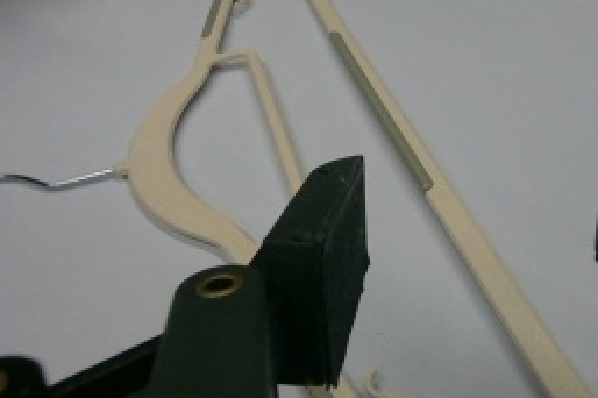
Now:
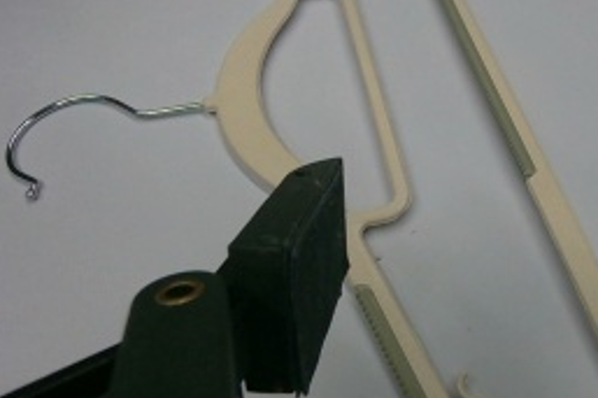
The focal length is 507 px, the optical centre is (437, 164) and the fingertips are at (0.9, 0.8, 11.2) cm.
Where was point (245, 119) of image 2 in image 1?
[158, 178]
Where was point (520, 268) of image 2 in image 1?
[426, 270]
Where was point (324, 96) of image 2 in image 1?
[235, 151]
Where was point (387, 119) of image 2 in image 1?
[295, 163]
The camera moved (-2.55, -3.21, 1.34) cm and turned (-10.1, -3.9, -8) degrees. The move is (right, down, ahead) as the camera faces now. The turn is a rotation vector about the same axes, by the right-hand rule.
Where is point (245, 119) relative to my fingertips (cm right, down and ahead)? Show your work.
In image 1: (158, 178)
Lens distortion: small
Without the rotation = (158, 178) rotated by (10.1, 3.9, 8) degrees = (204, 53)
Parallax in y = 53 − 119 = -66 px
Pixels from centre = 53 − 164 = -111 px
Depth = (focal length × move down − pixels from centre × move ahead) ÷ parallax = (507 × (-3.21) − (-111) × 1.34) ÷ (-66) = (-1627.47 − (-148.74)) ÷ (-66) = -1478.73 ÷ (-66) = 22.4 cm
Right of the camera = (x − centre x) × depth ÷ focal length = (245 − 437) × 22.4 ÷ 507 = -8.5 cm
Down from the camera = (y − centre y) × depth ÷ focal length = (119 − 164) × 22.4 ÷ 507 = -2.0 cm
From the fingertips = (right, down, depth) − fingertips = (-8.5, -2.0, 22.4) − (0.9, 0.8, 11.2) = (-9.4, -2.8, 11.2) cm
Would the fingertips close on that exact spot? no
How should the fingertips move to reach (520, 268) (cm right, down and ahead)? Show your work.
In image 1: (426, 270)
Lens distortion: small
Without the rotation = (426, 270) rotated by (10.1, 3.9, 8) degrees = (452, 179)
Parallax in y = 179 − 268 = -89 px
Pixels from centre = 179 − 164 = 15 px
Depth = (focal length × move down − pixels from centre × move ahead) ÷ parallax = (507 × (-3.21) − 15 × 1.34) ÷ (-89) = (-1627.47 − 20.1) ÷ (-89) = -1647.57 ÷ (-89) = 18.5 cm
Right of the camera = (x − centre x) × depth ÷ focal length = (520 − 437) × 18.5 ÷ 507 = 3.0 cm
Down from the camera = (y − centre y) × depth ÷ focal length = (268 − 164) × 18.5 ÷ 507 = 3.8 cm
From the fingertips = (right, down, depth) − fingertips = (3.0, 3.8, 18.5) − (0.9, 0.8, 11.2) = (2.1, 3.0, 7.3) cm
Would the fingertips close on that exact spot? no
